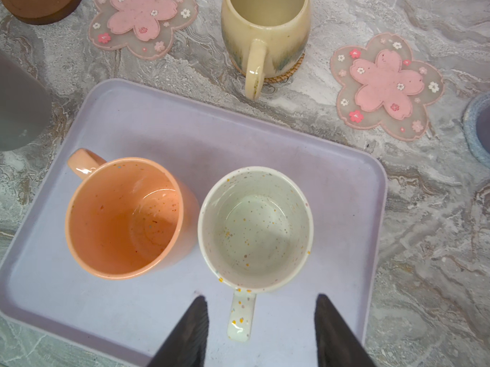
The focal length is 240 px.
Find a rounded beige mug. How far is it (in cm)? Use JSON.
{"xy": [266, 2], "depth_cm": 28.4}
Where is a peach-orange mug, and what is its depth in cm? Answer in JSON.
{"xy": [132, 209], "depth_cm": 26.5}
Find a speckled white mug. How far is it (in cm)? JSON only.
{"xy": [256, 216], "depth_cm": 27.5}
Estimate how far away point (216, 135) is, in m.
0.305
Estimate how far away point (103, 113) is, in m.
0.308
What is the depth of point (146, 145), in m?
0.299
